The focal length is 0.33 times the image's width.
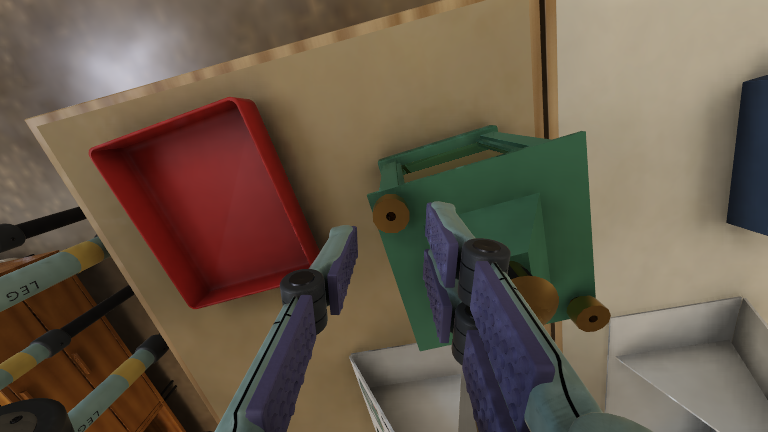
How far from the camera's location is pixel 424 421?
42.4 cm

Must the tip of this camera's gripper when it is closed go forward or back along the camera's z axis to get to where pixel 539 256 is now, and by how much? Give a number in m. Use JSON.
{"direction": "forward", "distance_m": 0.064}

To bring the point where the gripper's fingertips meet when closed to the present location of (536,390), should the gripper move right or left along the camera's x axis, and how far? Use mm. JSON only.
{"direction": "right", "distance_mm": 24}

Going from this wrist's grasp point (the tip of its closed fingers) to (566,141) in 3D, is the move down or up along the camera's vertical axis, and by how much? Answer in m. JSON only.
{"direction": "up", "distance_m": 0.069}

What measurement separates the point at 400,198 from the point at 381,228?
0.024 metres

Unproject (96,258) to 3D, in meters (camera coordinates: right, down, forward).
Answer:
(-0.519, 0.077, 0.494)

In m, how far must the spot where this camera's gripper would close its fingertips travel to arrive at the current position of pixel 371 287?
0.315

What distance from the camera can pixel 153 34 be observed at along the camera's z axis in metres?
1.060

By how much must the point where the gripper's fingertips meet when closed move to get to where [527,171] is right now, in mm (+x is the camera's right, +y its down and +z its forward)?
(95, -50, 58)

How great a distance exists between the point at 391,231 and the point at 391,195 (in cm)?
2.4

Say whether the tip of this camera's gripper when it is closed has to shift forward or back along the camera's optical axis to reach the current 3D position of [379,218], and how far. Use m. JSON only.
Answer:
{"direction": "forward", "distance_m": 0.053}

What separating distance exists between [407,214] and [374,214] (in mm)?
22

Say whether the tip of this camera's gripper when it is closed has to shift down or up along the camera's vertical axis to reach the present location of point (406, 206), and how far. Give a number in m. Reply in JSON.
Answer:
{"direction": "up", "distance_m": 0.026}

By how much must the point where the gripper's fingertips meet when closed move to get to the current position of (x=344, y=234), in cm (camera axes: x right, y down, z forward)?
(-2.2, -1.1, 0.1)

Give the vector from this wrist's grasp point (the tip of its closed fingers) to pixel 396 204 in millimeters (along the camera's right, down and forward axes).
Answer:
(5, -27, 49)

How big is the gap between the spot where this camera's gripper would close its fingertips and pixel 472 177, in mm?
96

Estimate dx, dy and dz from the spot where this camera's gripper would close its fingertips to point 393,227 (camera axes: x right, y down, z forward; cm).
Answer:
(0.3, -1.2, 5.5)

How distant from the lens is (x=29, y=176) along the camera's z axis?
126.7 cm

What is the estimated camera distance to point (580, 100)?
0.332 meters

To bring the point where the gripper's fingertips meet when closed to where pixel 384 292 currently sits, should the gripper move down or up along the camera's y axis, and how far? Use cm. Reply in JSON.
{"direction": "down", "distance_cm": 10.1}
